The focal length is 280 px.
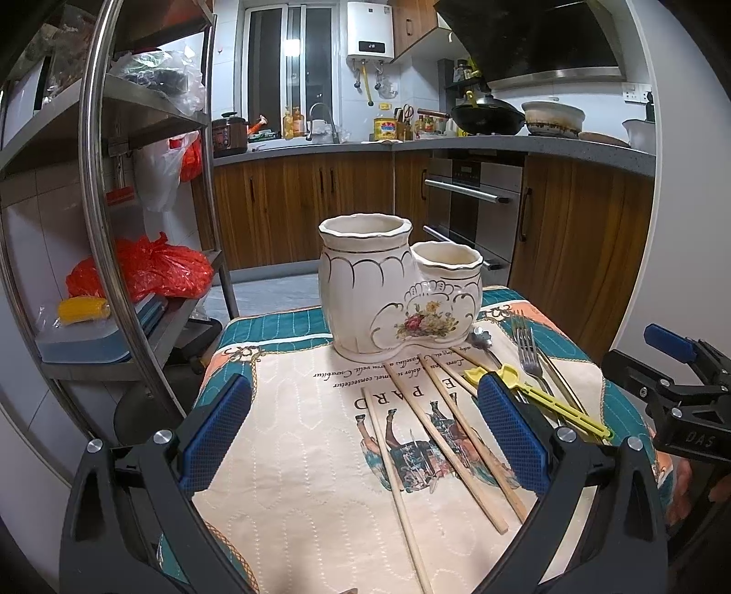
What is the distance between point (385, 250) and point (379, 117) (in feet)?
6.203

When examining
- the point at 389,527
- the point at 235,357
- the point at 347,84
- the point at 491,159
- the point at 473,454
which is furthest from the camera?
the point at 347,84

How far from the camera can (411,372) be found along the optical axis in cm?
26.7

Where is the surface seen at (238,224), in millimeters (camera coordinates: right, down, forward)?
(-723, -443, 1500)

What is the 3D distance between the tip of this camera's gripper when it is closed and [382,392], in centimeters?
12.5

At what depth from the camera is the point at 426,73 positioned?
4.986 ft

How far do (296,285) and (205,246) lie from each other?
632mm

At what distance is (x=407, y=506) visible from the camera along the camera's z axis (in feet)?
0.481

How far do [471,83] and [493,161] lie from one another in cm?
108.5

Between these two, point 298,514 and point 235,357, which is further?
point 235,357

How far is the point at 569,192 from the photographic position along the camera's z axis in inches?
18.83

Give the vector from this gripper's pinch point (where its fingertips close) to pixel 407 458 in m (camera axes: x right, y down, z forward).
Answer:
(0.033, 0.081, 0.051)

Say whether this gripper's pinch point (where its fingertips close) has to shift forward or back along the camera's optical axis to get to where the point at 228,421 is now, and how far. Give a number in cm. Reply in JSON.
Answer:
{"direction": "back", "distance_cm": 4.4}

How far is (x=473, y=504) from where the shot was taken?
0.141 meters

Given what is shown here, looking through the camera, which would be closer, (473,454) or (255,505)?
(255,505)

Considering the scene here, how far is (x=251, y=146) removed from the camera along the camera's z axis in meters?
1.722

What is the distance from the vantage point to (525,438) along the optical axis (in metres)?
0.067

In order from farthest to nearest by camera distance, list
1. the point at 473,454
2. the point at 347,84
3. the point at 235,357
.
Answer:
the point at 347,84
the point at 235,357
the point at 473,454

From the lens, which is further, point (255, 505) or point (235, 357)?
point (235, 357)

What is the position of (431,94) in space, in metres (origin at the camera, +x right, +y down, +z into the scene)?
(0.504, -1.493, 1.610)

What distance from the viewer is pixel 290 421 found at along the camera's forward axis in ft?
0.699

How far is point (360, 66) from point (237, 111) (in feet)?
3.252

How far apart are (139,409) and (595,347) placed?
1.015 m

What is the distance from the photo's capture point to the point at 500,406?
0.087 meters

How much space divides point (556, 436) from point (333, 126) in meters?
2.153

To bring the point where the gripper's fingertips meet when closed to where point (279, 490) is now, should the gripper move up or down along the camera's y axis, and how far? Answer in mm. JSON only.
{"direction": "down", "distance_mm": 97}

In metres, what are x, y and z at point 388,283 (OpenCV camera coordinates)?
(0.022, -0.014, 0.236)
